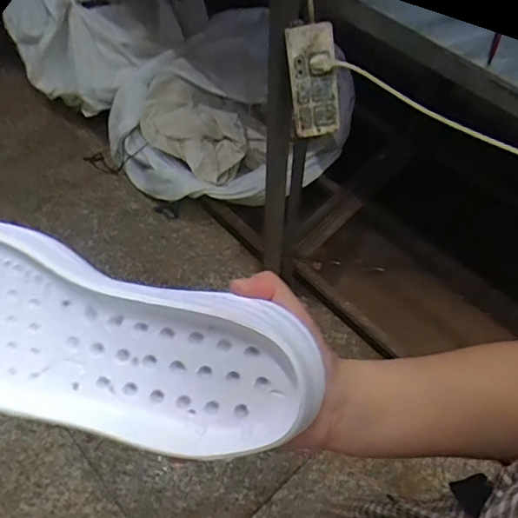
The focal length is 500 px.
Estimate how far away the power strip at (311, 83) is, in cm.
82.3
